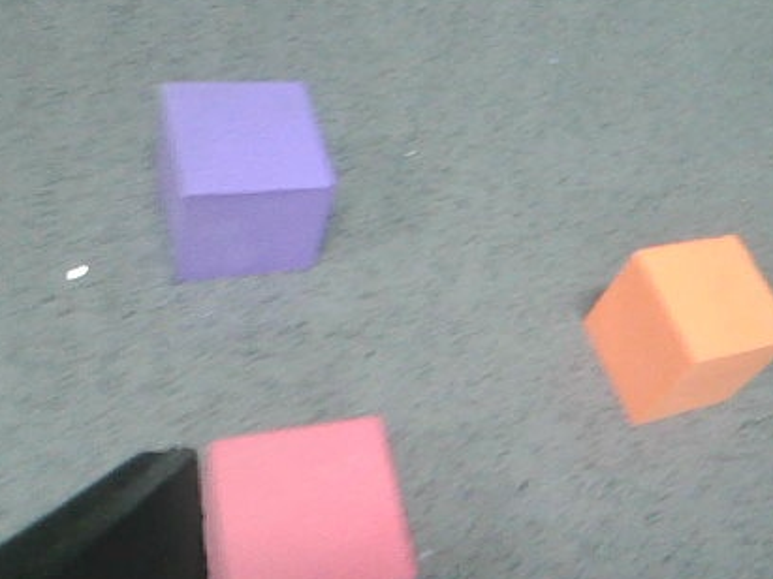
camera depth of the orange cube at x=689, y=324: 396 millimeters
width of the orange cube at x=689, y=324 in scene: 85 millimeters
